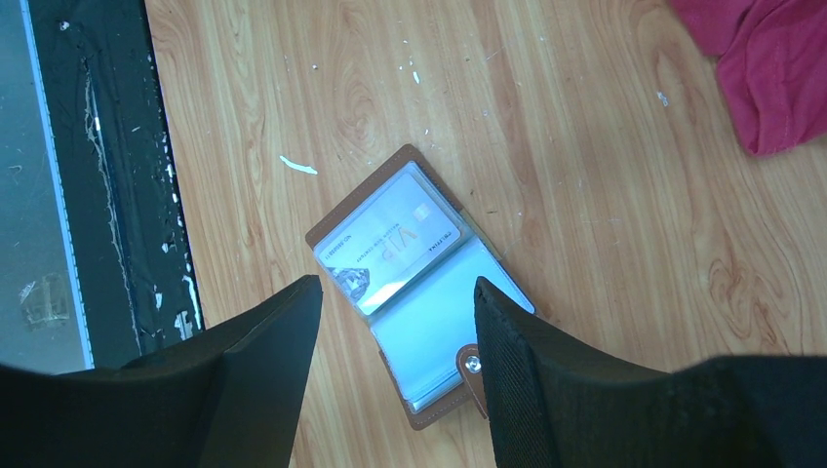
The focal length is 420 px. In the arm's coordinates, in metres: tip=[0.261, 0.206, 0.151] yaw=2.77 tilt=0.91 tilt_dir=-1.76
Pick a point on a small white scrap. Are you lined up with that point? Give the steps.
Small white scrap: at (299, 168)
Where the gripper would land, going straight down: (446, 267)
Gap right in the image ≈ -0.111 m
Gap up in the image ≈ 0.070 m
Image right, in the arm's axes = (cos(yaw), sin(yaw)) = (cos(2.77), sin(2.77)) = (-0.932, 0.363)
Image up, in the arm's axes = (-sin(yaw), cos(yaw)) = (-0.363, -0.932)
Move = gap right * image right + gap up * image up = -0.111 * (-0.932, 0.363) + 0.070 * (-0.363, -0.932) = (0.078, -0.106) m
Target = tip + move = (0.261, 0.206) + (0.078, -0.106) = (0.339, 0.100) m
Distance to move = sqrt(0.078^2 + (-0.106)^2) = 0.132 m
Lined up (within 0.02 m)? 0.132 >= 0.02, so no
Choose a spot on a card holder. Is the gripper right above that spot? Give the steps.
Card holder: at (432, 260)
Where the gripper would land, going straight down: (446, 267)
Gap right in the image ≈ -0.009 m
Gap up in the image ≈ 0.003 m
Image right, in the arm's axes = (cos(yaw), sin(yaw)) = (cos(2.77), sin(2.77)) = (-0.932, 0.363)
Image up, in the arm's axes = (-sin(yaw), cos(yaw)) = (-0.363, -0.932)
Move = gap right * image right + gap up * image up = -0.009 * (-0.932, 0.363) + 0.003 * (-0.363, -0.932) = (0.007, -0.006) m
Target = tip + move = (0.261, 0.206) + (0.007, -0.006) = (0.268, 0.200) m
Distance to move = sqrt(0.007^2 + (-0.006)^2) = 0.009 m
Lined up (within 0.02 m)? 0.009 < 0.02, so yes
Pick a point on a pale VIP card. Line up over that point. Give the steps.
Pale VIP card: at (400, 233)
Where the gripper would land, going straight down: (446, 267)
Gap right in the image ≈ -0.031 m
Gap up in the image ≈ 0.021 m
Image right, in the arm's axes = (cos(yaw), sin(yaw)) = (cos(2.77), sin(2.77)) = (-0.932, 0.363)
Image up, in the arm's axes = (-sin(yaw), cos(yaw)) = (-0.363, -0.932)
Move = gap right * image right + gap up * image up = -0.031 * (-0.932, 0.363) + 0.021 * (-0.363, -0.932) = (0.021, -0.031) m
Target = tip + move = (0.261, 0.206) + (0.021, -0.031) = (0.282, 0.175) m
Distance to move = sqrt(0.021^2 + (-0.031)^2) = 0.037 m
Lined up to begin with (within 0.02 m)? 0.037 >= 0.02, so no
